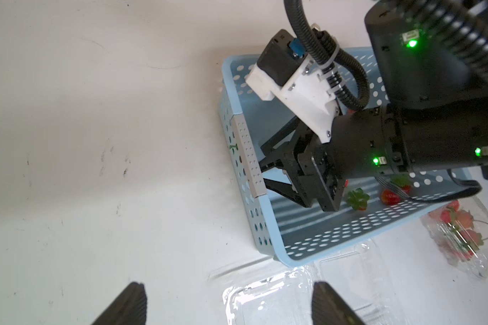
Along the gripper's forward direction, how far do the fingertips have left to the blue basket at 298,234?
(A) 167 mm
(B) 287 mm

A

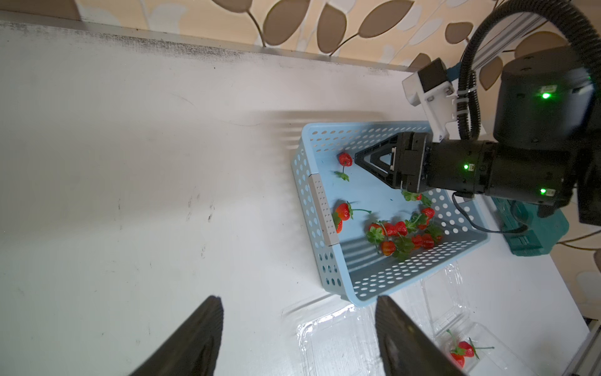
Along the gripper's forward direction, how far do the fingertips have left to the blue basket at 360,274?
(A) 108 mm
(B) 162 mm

B

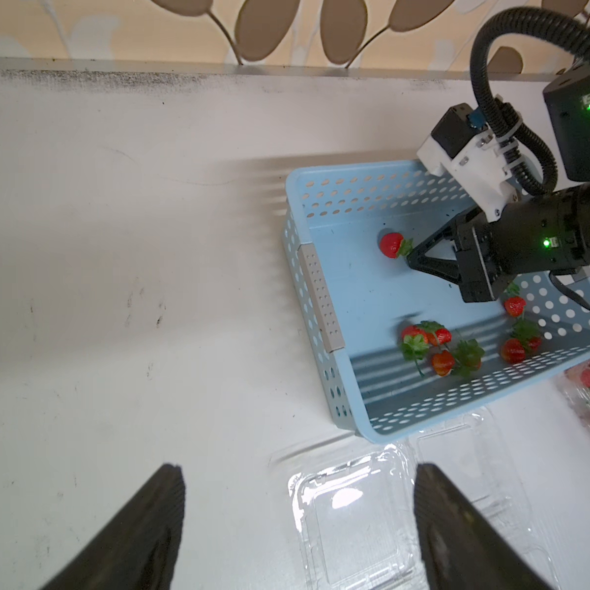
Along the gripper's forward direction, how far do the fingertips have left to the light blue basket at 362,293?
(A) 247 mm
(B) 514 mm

A

